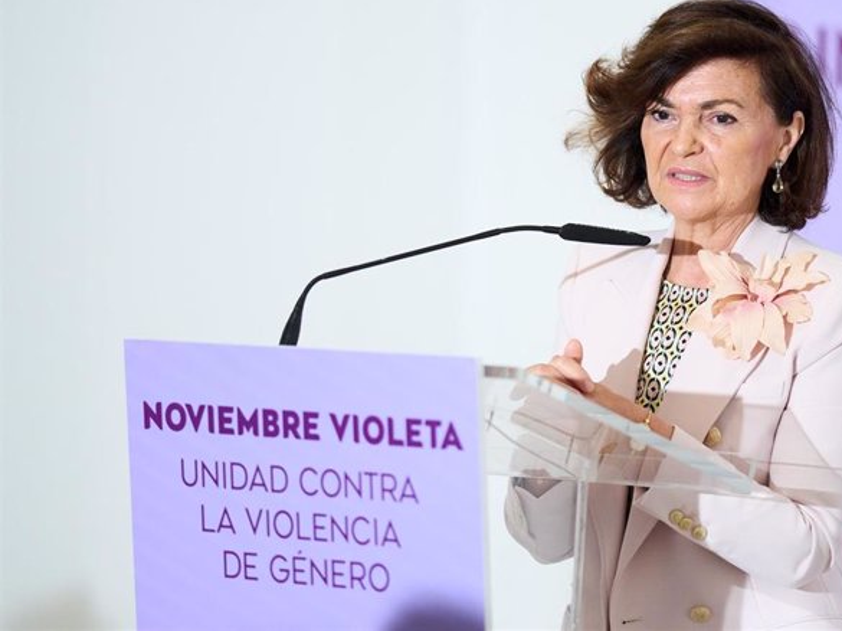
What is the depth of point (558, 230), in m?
4.068
